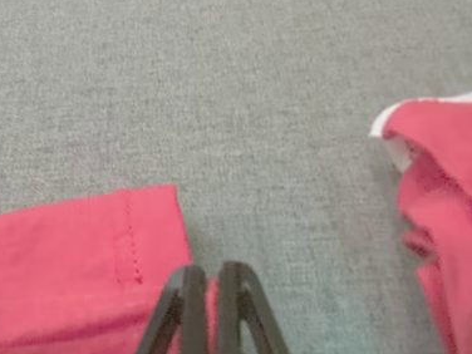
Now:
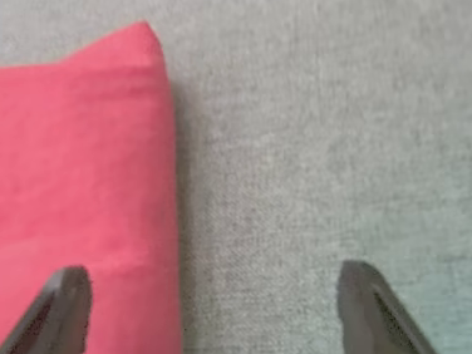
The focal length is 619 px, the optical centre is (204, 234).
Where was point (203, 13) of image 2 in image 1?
out of view
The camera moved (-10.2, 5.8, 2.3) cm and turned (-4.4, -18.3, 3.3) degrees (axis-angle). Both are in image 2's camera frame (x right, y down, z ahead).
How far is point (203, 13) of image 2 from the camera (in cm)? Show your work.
Match in image 1: out of view, so can't triangulate
Estimated depth ≈ 19.9 cm
